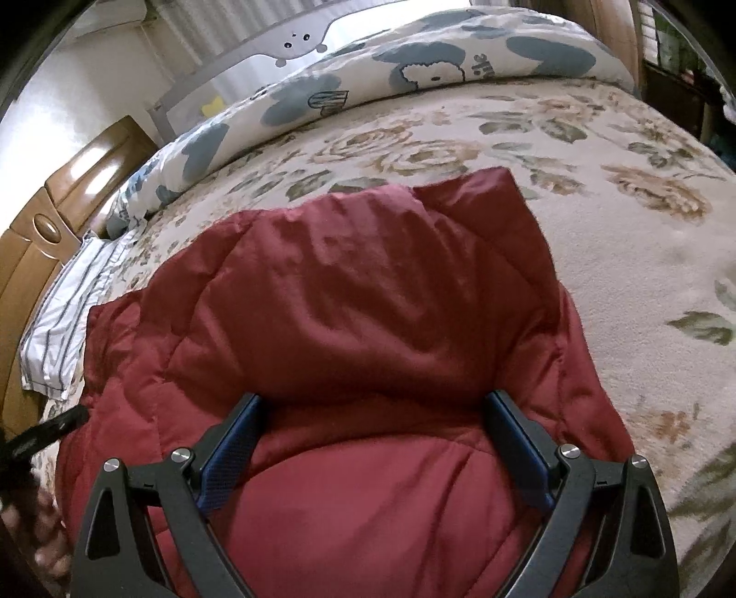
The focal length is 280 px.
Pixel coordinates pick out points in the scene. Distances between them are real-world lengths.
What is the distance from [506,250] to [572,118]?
1.425 ft

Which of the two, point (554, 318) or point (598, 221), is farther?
point (598, 221)

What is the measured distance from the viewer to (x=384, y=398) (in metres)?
0.110

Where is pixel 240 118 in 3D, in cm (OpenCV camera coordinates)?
(-35.1, -51.9, 55.6)

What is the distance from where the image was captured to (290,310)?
0.359ft

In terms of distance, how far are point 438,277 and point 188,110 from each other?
1.685 meters

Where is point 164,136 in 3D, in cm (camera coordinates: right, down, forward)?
(-117.2, -100.3, 102.1)

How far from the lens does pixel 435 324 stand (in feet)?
0.356

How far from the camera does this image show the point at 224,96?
947mm

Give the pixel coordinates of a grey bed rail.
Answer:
(294, 46)

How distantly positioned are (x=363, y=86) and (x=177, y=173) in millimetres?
604

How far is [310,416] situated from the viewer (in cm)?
10.9

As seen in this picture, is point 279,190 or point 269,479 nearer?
point 269,479

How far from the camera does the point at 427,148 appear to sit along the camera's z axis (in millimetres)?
320

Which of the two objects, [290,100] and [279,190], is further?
[290,100]

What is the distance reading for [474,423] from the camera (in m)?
0.106

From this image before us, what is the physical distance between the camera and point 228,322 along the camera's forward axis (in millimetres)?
117

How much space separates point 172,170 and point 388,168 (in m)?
0.774
